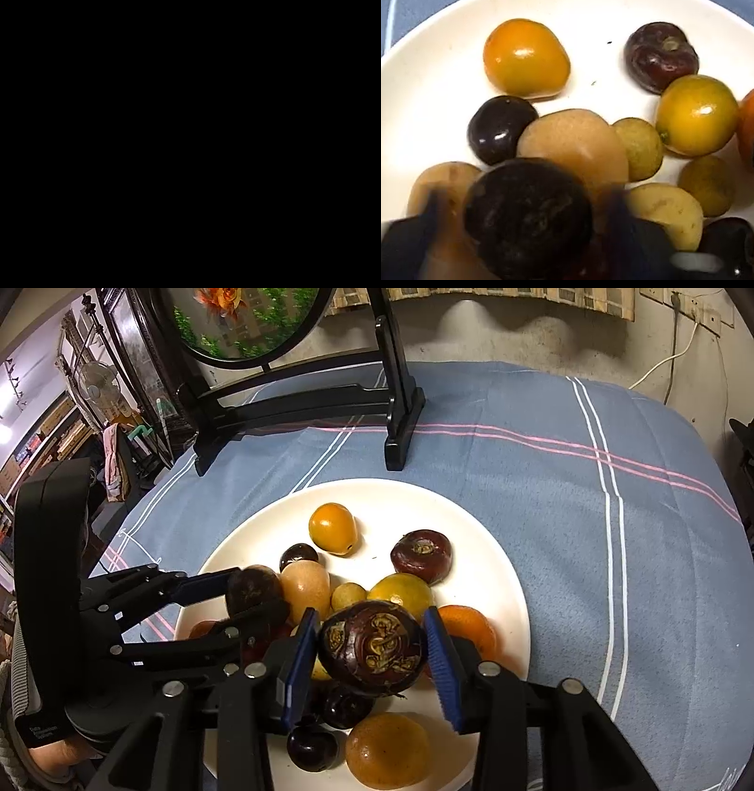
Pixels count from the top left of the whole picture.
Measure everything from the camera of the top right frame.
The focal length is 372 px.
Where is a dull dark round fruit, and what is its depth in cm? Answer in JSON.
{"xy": [527, 222], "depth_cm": 10.2}
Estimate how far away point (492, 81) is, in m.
0.175
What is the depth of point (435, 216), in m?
0.102
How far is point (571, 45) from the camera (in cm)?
20.3
